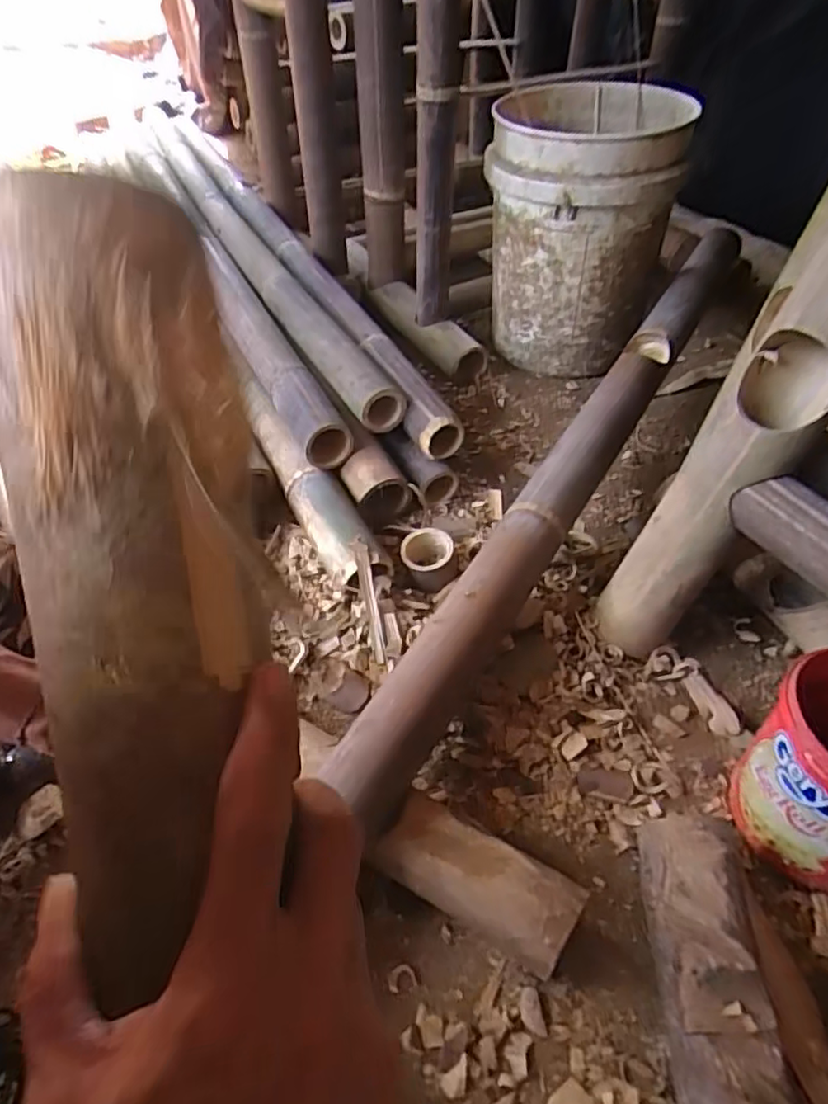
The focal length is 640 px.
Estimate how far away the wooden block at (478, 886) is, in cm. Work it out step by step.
Opposite edges: (395, 824), (568, 939)
Actual span ≈ 16.7 cm
Span in pixels = √((568 - 395)² + (939 - 824)²) = 208 px
Depth = focal length · actual span / span in pixels = 640 · 16.7 / 208 = 51.4 cm
